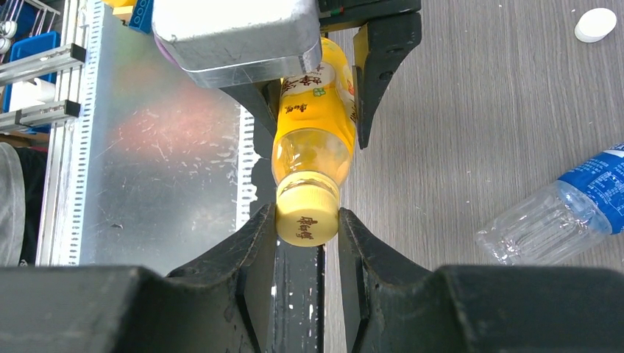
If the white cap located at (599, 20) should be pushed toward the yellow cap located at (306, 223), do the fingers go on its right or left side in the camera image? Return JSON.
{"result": "right"}
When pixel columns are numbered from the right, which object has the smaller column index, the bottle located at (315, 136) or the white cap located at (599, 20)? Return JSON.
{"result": "the white cap"}
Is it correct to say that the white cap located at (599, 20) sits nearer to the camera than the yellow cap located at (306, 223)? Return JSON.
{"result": "no"}
